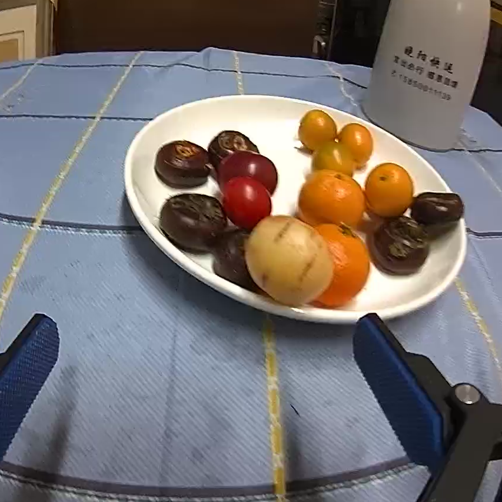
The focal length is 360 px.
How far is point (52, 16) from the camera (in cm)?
92.5
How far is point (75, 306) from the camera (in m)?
0.197
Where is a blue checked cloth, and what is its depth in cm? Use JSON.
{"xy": [136, 471], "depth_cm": 13.2}
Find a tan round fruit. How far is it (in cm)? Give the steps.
Position in the image: (290, 261)
Endpoints: (255, 226), (322, 293)
Size in pixels = √((322 − 255)² + (293 − 226)²) = 95 px
Physical size ≈ 4.2 cm
Distance from the camera = focal length × physical size ÷ size in pixels = 360 × 4.2 ÷ 95 = 15.9 cm
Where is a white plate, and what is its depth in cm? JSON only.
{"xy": [267, 117], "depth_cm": 34.6}
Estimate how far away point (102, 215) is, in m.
0.256
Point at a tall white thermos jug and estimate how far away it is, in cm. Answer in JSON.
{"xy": [431, 54], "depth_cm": 31.6}
